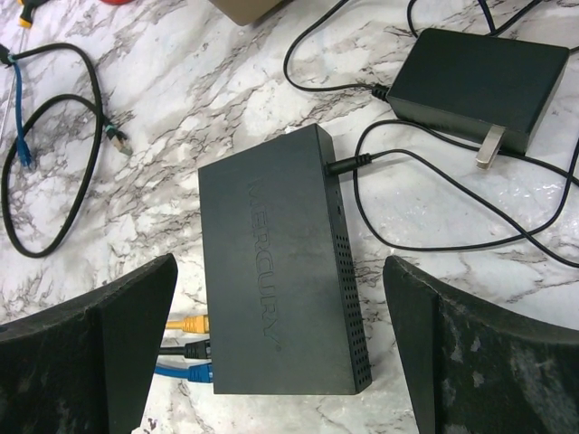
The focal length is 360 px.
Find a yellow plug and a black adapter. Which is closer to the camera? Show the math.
Yellow plug: pixel (185, 323), depth ~ 26.1 cm
Black adapter: pixel (475, 81), depth ~ 17.2 cm
Compare the depths: 17.2 < 26.1
Closer: black adapter
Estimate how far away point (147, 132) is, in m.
0.344
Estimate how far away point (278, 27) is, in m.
0.281
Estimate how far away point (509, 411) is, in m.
0.064
